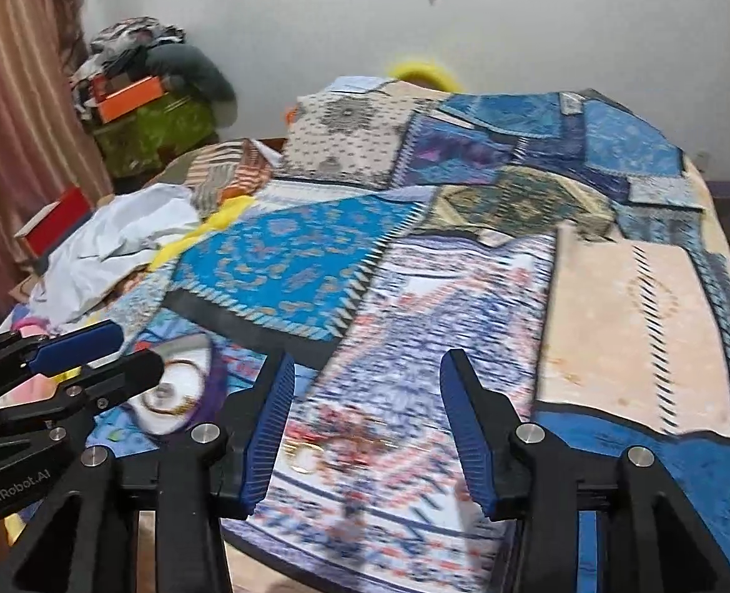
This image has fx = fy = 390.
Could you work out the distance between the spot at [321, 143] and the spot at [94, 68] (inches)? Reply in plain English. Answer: Approximately 63.0 inches.
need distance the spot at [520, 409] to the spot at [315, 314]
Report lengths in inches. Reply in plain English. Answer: Just about 7.8 inches.
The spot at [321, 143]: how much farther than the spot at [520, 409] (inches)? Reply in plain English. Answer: I'd say 17.2 inches.
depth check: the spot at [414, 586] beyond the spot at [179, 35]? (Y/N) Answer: N
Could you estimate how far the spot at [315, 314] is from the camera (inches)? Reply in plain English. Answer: 13.5 inches or so.
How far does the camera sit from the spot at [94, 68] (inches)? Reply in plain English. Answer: Looks like 50.0 inches.
